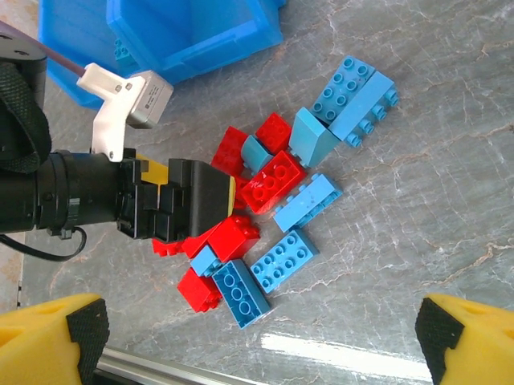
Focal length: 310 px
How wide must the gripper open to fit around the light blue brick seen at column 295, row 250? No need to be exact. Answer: 3cm.
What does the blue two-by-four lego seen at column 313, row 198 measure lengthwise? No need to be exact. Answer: 7cm.
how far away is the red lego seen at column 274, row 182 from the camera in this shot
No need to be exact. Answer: 32cm.
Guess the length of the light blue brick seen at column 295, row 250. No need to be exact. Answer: 7cm.
